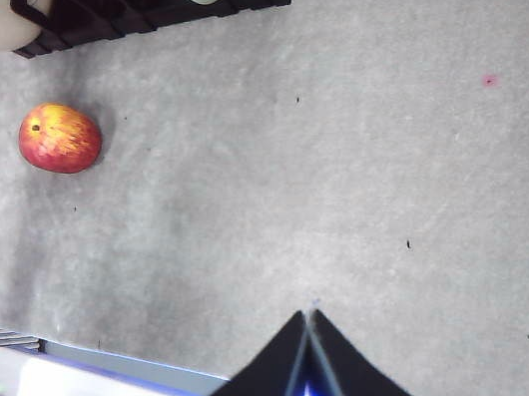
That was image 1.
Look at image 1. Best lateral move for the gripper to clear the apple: right.
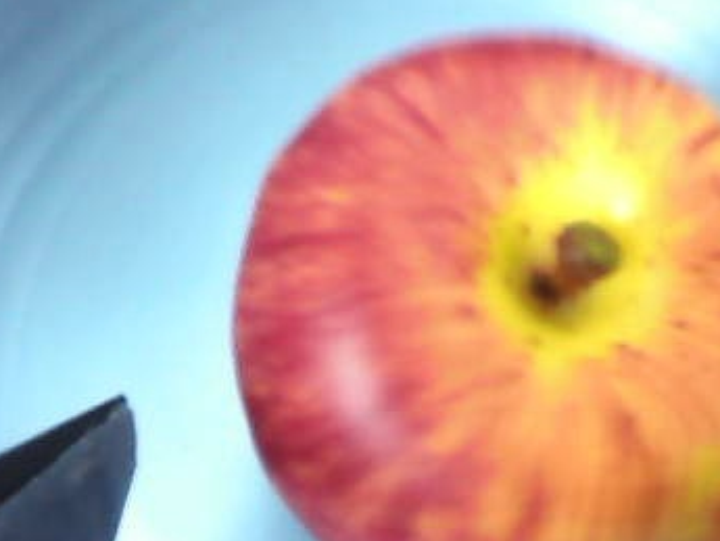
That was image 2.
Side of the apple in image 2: right.
